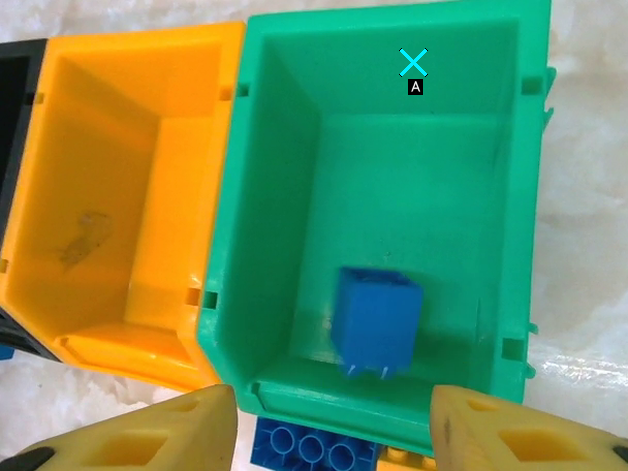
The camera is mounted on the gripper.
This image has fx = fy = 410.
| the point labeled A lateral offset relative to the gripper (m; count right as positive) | +0.036 |
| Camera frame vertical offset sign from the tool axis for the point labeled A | up |
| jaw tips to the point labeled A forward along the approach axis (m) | 0.128 |
